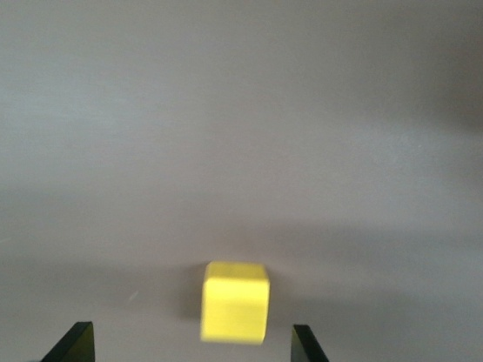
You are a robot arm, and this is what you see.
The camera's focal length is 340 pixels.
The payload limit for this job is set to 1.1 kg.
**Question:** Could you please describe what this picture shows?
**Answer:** A small yellow block sits on a plain grey surface, with the dark tips of a gripper's two fingers visible at the bottom edge.

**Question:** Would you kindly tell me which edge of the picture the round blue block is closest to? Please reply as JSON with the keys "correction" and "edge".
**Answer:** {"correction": "The block is yellow and cube-shaped, not round and blue.", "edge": "bottom"}

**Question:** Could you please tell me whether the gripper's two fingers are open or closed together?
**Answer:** Open

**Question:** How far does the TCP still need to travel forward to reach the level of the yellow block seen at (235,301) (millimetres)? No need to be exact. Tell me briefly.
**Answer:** Around 90 millimetres forward.

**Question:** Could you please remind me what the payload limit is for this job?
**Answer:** 1.1 kg

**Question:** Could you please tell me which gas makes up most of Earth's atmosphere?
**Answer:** Nitrogen

